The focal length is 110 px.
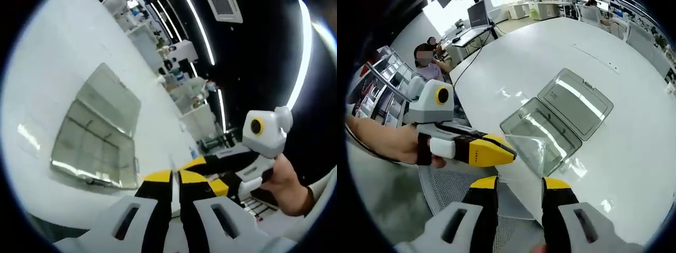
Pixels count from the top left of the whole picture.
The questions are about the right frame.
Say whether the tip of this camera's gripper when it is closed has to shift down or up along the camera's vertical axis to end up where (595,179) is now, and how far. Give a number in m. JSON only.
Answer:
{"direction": "down", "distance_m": 0.070}

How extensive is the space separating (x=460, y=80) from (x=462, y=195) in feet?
1.72

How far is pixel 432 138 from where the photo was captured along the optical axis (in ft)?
0.32

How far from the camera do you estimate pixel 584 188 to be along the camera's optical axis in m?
0.20

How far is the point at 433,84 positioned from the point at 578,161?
0.32 m

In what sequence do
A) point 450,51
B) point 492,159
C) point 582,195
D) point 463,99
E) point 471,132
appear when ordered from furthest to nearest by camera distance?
point 450,51
point 463,99
point 582,195
point 471,132
point 492,159

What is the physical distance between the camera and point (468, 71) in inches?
19.65

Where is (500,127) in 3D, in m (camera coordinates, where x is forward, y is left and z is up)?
(0.266, 0.037, 0.002)

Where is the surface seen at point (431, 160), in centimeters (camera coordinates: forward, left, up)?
(12.9, 13.1, -5.1)

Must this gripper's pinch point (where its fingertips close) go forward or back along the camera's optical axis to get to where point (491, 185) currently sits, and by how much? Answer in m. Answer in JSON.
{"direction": "back", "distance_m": 0.042}

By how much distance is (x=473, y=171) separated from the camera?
10.57 inches

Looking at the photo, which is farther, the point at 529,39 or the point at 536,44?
the point at 529,39

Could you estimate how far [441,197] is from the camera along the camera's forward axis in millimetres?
158

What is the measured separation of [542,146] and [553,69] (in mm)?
343

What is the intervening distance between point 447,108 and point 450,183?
0.17 metres

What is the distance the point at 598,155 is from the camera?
217 mm

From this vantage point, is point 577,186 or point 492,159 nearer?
point 492,159

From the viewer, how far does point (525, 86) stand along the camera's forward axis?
34.9cm

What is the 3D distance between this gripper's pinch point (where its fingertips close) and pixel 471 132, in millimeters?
89

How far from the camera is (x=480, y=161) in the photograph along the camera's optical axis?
11.0 cm

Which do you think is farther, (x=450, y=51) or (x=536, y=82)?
(x=450, y=51)

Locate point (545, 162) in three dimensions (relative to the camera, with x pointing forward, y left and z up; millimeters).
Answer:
(251, -70, -82)

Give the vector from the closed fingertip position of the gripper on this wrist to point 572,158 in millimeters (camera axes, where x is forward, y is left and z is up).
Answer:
(110, -123, -17)

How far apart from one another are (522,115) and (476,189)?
0.787 feet

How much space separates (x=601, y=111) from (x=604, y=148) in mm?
100

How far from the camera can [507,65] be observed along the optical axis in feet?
1.38

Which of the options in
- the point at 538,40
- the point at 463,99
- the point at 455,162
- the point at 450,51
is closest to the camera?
the point at 455,162
